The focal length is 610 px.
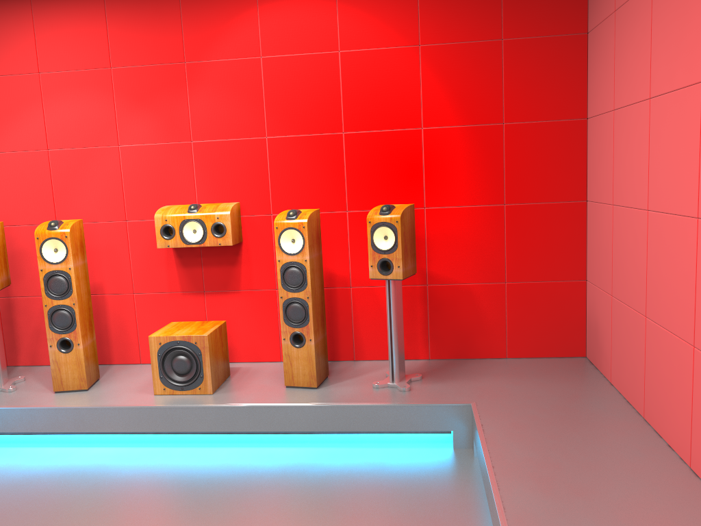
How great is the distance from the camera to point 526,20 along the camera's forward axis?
3650 millimetres

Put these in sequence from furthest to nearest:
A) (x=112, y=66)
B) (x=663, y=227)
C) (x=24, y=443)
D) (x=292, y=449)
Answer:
(x=112, y=66) → (x=24, y=443) → (x=292, y=449) → (x=663, y=227)

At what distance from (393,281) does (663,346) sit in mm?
1397

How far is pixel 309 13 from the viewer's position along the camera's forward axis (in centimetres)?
378

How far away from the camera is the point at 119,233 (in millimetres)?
4114

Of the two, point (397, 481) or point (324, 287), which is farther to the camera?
point (324, 287)

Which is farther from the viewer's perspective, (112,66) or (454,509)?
(112,66)

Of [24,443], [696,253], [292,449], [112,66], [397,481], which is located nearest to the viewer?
[696,253]

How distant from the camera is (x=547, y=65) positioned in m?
3.67

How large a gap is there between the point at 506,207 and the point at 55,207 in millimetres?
3009

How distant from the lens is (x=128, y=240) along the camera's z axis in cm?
412

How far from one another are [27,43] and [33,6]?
0.24m

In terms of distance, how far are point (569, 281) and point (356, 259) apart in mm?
1365

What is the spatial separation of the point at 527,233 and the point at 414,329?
945mm

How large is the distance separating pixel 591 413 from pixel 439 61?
2.21 meters

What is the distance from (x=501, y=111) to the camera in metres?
3.74

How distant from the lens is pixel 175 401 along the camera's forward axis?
11.4 feet

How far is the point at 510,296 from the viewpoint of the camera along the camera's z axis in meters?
3.90

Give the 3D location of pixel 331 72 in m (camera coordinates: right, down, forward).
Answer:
(-0.12, -1.19, 3.81)

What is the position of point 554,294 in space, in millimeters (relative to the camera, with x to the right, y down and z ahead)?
(1302, 203, 3868)

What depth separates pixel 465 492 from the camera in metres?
2.81

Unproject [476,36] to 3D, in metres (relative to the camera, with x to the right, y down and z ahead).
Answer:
(0.77, -1.38, 3.69)

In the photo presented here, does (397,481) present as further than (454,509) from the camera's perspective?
Yes
